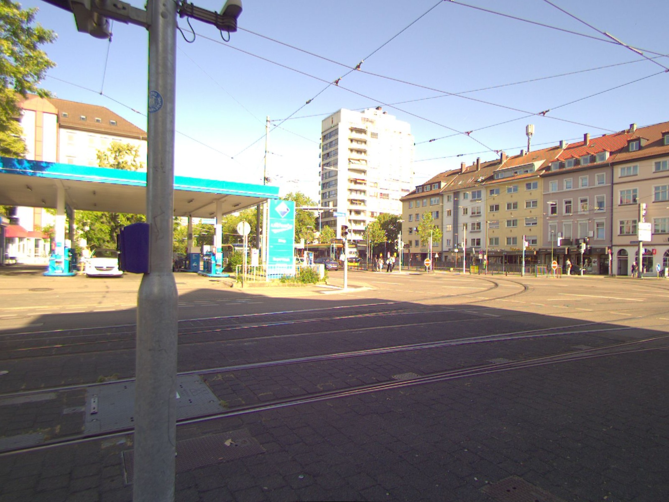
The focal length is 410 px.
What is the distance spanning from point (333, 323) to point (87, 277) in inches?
627

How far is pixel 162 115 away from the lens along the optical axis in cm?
172

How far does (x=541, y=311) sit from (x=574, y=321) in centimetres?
147

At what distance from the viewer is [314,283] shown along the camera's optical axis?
19611mm

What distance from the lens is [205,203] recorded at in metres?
28.5

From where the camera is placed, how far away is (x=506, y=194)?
68.6 m

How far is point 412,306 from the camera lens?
11.0 meters

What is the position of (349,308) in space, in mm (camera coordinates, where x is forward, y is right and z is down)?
(10516, 393, 1410)

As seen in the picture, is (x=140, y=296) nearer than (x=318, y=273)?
Yes

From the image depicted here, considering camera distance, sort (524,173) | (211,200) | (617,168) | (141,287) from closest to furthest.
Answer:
(141,287)
(211,200)
(617,168)
(524,173)

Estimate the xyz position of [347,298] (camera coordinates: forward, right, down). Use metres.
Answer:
(13.21, 0.40, 1.47)

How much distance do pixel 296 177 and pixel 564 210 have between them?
152ft

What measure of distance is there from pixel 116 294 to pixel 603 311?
14714mm

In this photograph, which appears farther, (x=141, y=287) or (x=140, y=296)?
(x=141, y=287)

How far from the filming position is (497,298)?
1330cm

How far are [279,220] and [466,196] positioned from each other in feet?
206

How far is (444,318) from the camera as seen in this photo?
9083 mm

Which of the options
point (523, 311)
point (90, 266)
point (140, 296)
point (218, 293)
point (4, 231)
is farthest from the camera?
point (4, 231)

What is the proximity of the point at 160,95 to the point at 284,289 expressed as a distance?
15.2 meters

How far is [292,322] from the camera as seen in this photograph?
822 cm

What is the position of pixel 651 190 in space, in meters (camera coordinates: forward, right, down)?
(50.79, 39.32, -7.21)

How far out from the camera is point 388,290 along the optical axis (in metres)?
16.7
